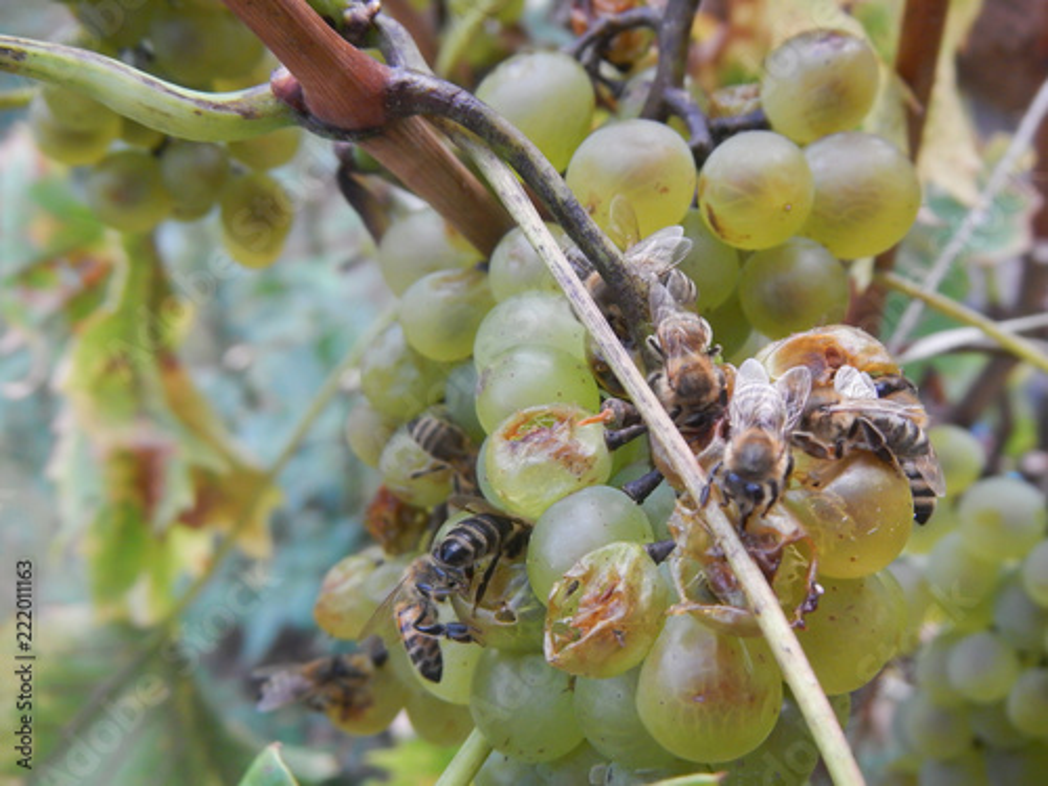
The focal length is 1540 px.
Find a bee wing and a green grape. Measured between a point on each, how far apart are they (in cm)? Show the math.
Bee wing: pixel (795, 393), depth ≈ 14.5 cm
Green grape: pixel (707, 692), depth ≈ 14.7 cm
Difference across the image ≈ 3.0 cm
Depth difference = 14.7 - 14.5 = 0.2 cm
Straight-line distance = sqrt(difference across the image^2 + depth difference^2) = sqrt(3.0^2 + 0.2^2) = 3.0 cm
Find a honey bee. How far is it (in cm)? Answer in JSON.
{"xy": [759, 437], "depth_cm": 13.7}
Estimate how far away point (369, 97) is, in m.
0.164
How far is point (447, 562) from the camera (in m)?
0.159
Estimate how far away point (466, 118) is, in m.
0.162
